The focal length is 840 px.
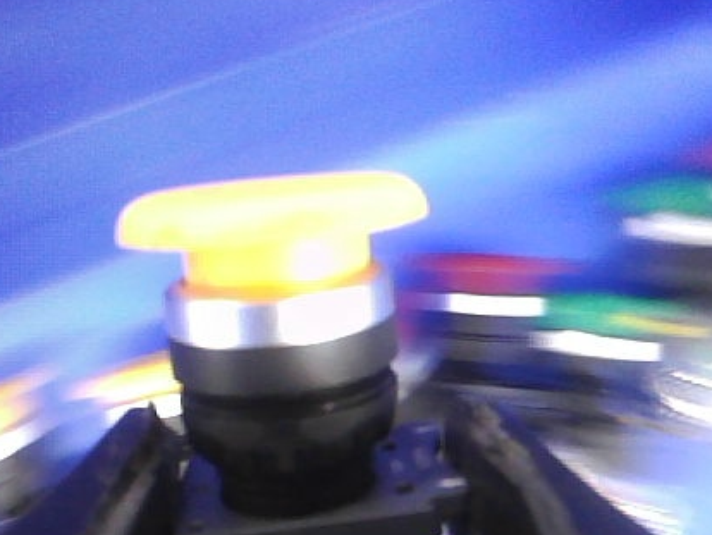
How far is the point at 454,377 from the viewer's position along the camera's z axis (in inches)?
9.98

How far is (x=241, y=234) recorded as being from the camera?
0.090 m

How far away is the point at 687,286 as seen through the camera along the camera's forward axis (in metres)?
0.259

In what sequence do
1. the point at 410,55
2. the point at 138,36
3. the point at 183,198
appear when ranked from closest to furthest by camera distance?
1. the point at 183,198
2. the point at 138,36
3. the point at 410,55

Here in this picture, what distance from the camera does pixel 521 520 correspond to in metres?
0.084

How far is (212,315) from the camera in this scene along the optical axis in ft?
0.305

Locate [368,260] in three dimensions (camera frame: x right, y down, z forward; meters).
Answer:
(0.002, -0.001, 0.102)

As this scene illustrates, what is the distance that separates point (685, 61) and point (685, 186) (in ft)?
0.187

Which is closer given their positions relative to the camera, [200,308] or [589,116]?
[200,308]

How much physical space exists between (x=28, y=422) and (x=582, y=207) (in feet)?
0.617

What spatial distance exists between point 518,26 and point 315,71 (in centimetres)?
7.2

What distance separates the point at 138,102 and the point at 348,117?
0.069 meters

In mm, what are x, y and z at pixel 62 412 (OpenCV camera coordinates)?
(-87, 43, 247)

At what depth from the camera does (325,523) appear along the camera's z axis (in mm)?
95

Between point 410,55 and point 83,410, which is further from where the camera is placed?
point 410,55

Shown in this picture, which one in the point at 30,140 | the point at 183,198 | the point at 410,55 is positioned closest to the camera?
the point at 183,198

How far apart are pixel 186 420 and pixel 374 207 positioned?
0.034 metres

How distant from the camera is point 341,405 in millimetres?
97

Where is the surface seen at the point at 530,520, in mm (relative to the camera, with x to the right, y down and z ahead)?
(17, 24, 82)

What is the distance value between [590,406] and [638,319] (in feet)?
0.100

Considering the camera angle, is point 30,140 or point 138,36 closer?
point 138,36

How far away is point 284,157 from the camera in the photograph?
0.278 metres

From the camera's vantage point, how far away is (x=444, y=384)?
0.253 meters
